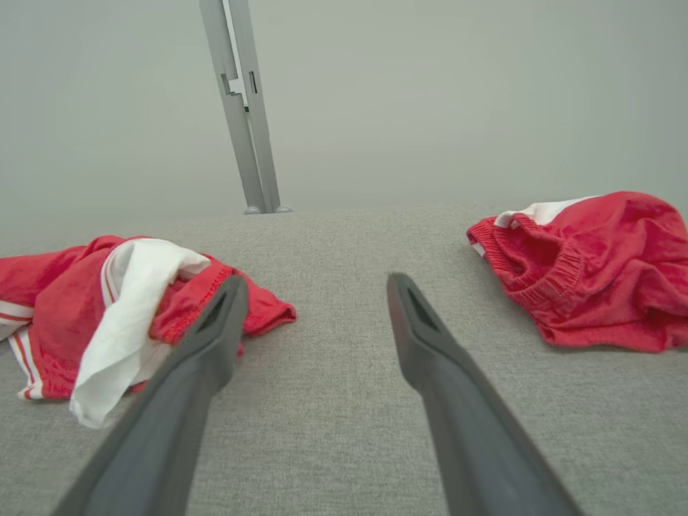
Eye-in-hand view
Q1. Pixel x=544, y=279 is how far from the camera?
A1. 0.239 meters

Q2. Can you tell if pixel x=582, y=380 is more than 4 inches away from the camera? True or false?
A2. true

